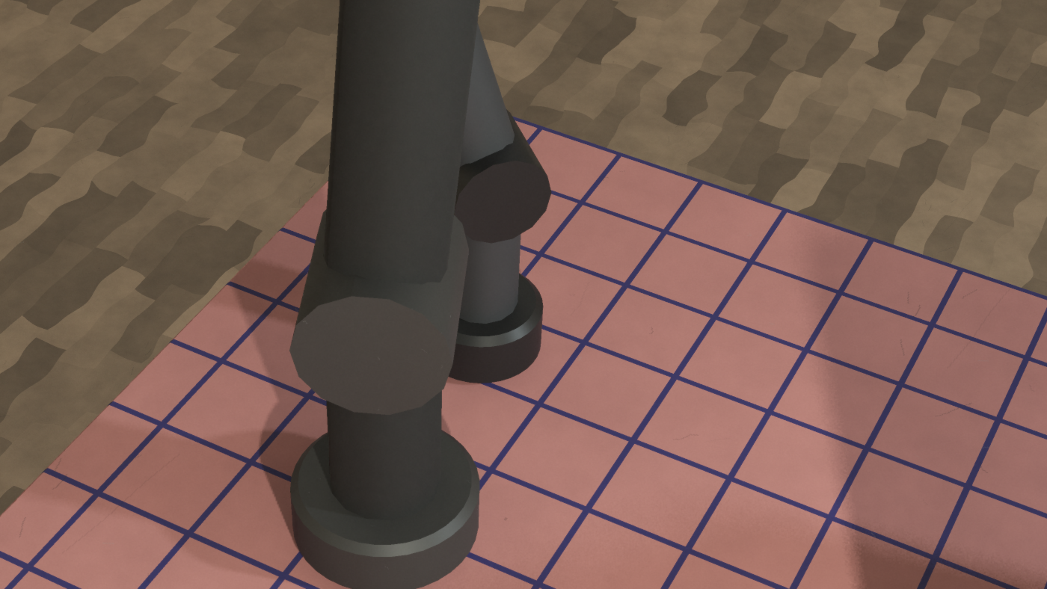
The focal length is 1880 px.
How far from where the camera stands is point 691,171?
2325mm

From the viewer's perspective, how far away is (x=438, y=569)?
2.997 ft

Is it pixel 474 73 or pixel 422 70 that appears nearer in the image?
pixel 422 70

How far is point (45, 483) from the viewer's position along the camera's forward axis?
0.96m

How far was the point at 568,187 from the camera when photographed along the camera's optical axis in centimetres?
115.9

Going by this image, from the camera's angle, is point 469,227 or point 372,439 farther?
point 469,227

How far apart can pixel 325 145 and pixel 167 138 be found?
0.644ft

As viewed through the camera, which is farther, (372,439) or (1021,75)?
(1021,75)

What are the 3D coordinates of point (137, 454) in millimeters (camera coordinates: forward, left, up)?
(979, 201, -83)

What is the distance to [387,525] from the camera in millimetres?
903

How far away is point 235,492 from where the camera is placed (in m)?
0.96

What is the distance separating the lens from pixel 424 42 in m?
0.72

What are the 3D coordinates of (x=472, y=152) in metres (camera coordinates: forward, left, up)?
(0.932, 0.025, 0.070)

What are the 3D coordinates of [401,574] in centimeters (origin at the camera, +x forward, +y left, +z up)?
(90.4, 5.8, -13.4)

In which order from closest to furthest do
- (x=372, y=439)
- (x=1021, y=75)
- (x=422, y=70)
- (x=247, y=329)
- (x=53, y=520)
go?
(x=422, y=70) → (x=372, y=439) → (x=53, y=520) → (x=247, y=329) → (x=1021, y=75)

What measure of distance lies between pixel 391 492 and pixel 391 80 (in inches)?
9.37

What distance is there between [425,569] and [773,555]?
0.18 meters

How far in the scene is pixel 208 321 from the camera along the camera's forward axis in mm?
1056

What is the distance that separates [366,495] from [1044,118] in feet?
5.72

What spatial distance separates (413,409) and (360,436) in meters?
0.03

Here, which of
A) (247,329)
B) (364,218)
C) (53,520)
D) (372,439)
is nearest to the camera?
(364,218)

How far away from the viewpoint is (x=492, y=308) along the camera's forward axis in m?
1.01

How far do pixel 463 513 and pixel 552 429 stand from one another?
107mm
